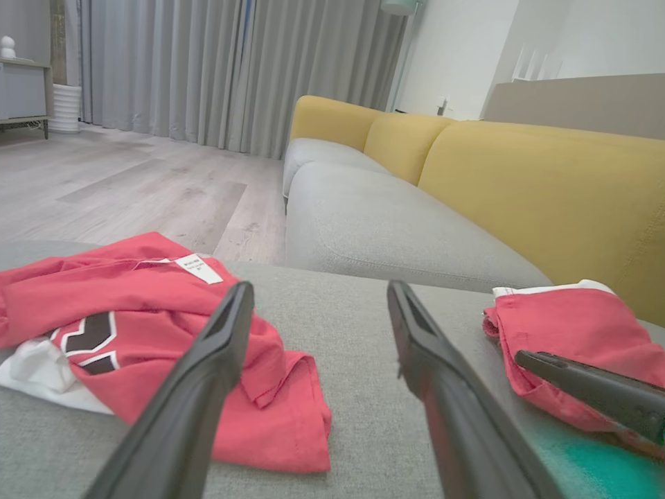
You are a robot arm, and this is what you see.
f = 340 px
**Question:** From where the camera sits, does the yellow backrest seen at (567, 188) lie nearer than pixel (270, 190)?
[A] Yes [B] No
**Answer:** [A] Yes

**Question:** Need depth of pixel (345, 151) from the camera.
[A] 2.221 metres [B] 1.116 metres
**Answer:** [A] 2.221 metres

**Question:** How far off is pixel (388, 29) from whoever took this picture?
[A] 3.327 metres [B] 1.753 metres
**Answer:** [A] 3.327 metres

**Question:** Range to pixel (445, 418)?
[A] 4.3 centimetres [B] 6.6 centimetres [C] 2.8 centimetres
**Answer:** [B] 6.6 centimetres

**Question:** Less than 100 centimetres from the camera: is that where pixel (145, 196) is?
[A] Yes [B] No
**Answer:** [B] No

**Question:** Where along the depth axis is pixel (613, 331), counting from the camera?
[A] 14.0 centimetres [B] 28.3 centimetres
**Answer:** [B] 28.3 centimetres

